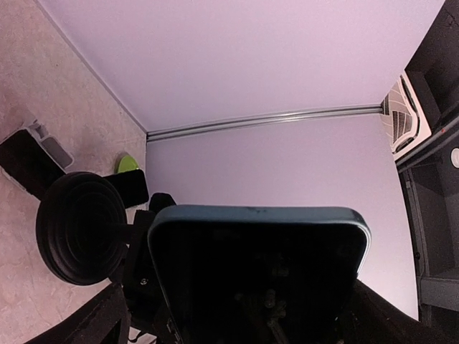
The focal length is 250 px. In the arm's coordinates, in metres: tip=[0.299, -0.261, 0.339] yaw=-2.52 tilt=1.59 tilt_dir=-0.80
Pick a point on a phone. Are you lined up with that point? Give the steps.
Phone: pixel (254, 276)
Where the gripper would land if lowered straight down: left of the picture
Offset right in the picture ~ -0.021 m, ignoring height (the point only appears right of the landing spot because of the viewpoint)
Offset up in the picture ~ -0.012 m
Picture right, in the arm's axes = (cos(yaw), sin(yaw)) = (cos(-2.52), sin(-2.52)) = (-0.813, -0.582)
Picture up, in the arm's axes = (-sin(yaw), cos(yaw)) = (0.582, -0.813)
Move = offset right * picture right + offset up * picture up = -0.021 * (-0.813, -0.582) + (-0.012) * (0.582, -0.813) = (0.010, 0.022) m
Goal = tip + move = (0.299, -0.261) + (0.010, 0.022) = (0.309, -0.239) m
Length of the move = sqrt(0.010**2 + 0.022**2) = 0.024 m
Lined up (within 0.02 m)? 0.024 >= 0.02, so no
